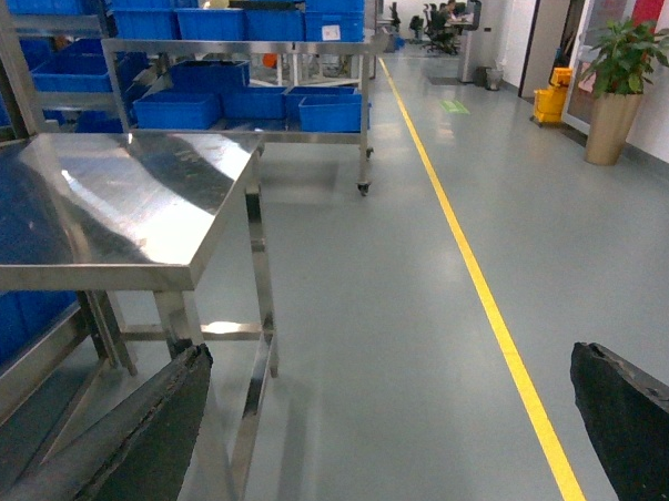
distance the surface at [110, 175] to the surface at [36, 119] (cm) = 41.1
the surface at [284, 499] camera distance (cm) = 108.9
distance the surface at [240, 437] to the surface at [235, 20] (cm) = 228.3
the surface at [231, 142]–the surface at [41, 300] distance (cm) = 74.6
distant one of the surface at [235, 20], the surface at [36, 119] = surface at [235, 20]
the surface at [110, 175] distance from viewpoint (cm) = 85.1
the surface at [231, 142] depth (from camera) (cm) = 103.8
